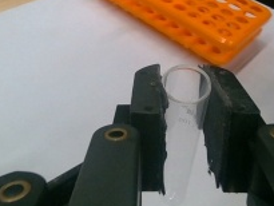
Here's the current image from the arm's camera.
Relative to the camera, the point at [218, 148] sits at a depth of 0.085 metres.
The camera sees the point at [154, 128] at a depth of 0.081 metres.
The real-world distance between the point at [204, 177] and the point at [154, 128] is approximately 0.196 metres.
Comparing the point at [181, 32] with the point at [204, 177], the object at greater depth is the point at [181, 32].
Of the point at [255, 99] and the point at [79, 118], the one in front from the camera's view is the point at [79, 118].
The camera sees the point at [52, 57] at a depth of 0.340 metres.
